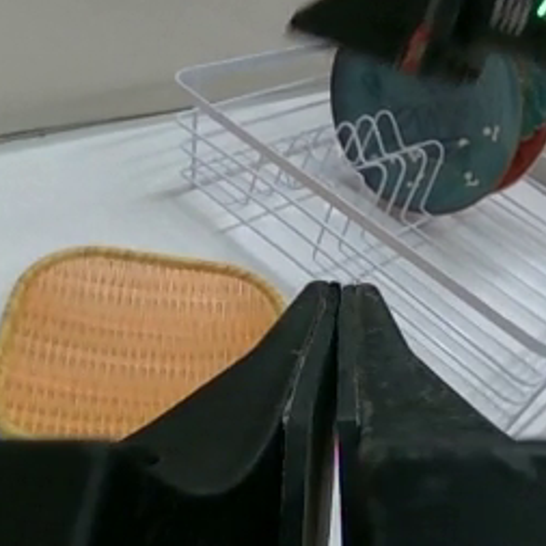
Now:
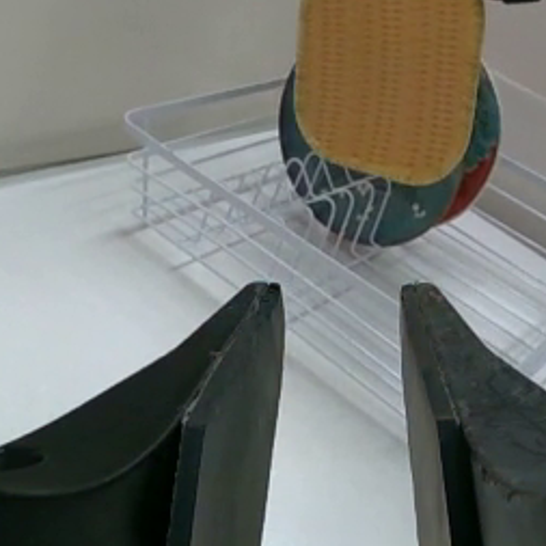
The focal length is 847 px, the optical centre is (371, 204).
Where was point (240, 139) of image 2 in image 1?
[291, 100]
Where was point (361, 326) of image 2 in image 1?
[408, 295]
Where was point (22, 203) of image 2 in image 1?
[72, 162]
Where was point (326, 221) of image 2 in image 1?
[377, 187]
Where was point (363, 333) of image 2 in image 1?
[410, 302]
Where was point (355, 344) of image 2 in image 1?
[403, 314]
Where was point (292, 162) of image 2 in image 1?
[343, 127]
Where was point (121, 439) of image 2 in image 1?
on the gripper
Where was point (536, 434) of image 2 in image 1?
on the gripper
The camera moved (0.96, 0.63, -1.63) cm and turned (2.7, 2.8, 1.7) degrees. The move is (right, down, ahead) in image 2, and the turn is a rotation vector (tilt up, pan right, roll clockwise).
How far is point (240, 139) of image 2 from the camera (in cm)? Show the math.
Same point in image 1: (291, 100)
Lens distortion: small
Corrected for the turn = (291, 100) rotated by (-2.7, -2.8, -1.7) degrees = (247, 143)
Parallax in x = 247 - 240 = 7 px, too small to triangulate
Depth ≈ 98.7 cm
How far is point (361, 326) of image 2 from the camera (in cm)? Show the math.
Same point in image 1: (408, 295)
Lens distortion: small
Corrected for the turn = (408, 295) rotated by (-2.7, -2.8, -1.7) degrees = (370, 335)
Parallax in x = 370 - 361 = 9 px, too small to triangulate
Depth ≈ 74.5 cm
